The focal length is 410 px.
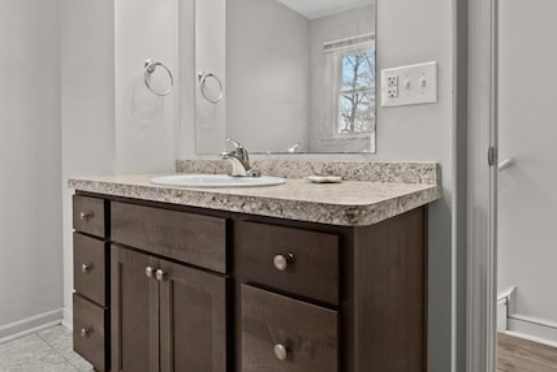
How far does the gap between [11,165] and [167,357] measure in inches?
55.1

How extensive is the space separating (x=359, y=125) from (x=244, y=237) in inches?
25.8

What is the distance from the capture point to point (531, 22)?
2.08 metres

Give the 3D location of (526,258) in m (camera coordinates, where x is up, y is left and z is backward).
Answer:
(-0.36, -1.26, -2.22)

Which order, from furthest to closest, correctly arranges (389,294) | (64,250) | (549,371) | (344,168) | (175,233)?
(64,250), (549,371), (344,168), (175,233), (389,294)

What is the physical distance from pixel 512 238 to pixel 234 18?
183 centimetres

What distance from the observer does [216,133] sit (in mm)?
1911

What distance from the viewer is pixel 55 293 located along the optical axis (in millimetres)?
2202

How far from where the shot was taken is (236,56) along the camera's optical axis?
71.3 inches

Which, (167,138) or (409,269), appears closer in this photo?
(409,269)

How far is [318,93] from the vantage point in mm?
1543

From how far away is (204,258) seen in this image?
3.63ft

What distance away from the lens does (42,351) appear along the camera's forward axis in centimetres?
191

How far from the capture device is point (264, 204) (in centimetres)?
93

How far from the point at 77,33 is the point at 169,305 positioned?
157 cm

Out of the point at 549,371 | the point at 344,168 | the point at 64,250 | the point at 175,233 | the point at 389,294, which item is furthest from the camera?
the point at 64,250

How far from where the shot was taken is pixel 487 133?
123 cm

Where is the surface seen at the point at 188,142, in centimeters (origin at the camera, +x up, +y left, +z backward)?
(23, 47, -205)

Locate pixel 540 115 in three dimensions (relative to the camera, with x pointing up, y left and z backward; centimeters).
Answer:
(36, -129, -210)

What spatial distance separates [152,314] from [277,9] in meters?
1.27

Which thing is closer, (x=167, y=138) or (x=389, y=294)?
(x=389, y=294)

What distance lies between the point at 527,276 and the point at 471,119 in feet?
4.48

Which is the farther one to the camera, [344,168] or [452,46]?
[344,168]
